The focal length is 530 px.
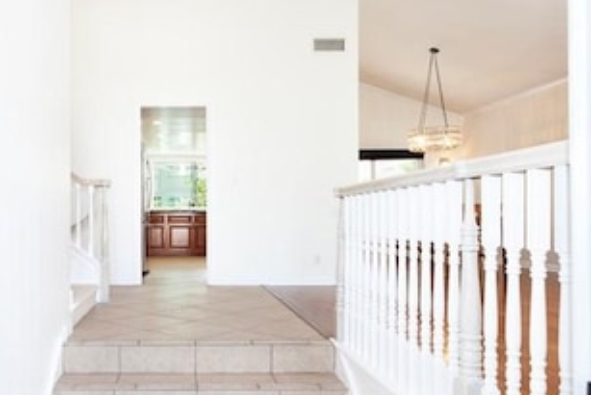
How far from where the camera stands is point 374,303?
8.41 feet

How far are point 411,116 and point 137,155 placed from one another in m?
6.72

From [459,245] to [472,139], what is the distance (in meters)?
9.20

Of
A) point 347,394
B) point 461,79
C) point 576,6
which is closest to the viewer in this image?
point 576,6

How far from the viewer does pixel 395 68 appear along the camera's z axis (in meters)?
9.16

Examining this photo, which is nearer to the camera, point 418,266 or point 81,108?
point 418,266

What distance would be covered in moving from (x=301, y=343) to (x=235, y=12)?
12.9 feet

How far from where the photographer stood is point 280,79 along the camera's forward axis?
5.79 m

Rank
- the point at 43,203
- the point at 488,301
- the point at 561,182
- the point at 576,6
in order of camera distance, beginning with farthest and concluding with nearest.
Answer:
the point at 43,203 > the point at 488,301 > the point at 561,182 > the point at 576,6

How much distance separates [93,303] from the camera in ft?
13.2

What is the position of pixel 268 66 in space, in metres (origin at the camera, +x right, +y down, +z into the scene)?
(-0.34, -1.38, 5.77)

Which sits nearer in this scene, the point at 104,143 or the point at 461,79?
the point at 104,143

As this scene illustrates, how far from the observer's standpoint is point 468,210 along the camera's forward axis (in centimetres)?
187

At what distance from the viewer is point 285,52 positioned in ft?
19.0

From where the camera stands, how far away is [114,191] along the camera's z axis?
214 inches

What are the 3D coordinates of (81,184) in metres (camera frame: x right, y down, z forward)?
(-1.82, -0.12, 4.24)

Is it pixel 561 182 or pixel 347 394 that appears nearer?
pixel 561 182

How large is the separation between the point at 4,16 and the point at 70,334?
184cm

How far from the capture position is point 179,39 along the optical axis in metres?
5.61

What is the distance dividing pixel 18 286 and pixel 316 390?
161 centimetres

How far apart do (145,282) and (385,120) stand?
6.45m

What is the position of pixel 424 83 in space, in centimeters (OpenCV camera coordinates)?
(203, -188, 968)

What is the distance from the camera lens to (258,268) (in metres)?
5.71
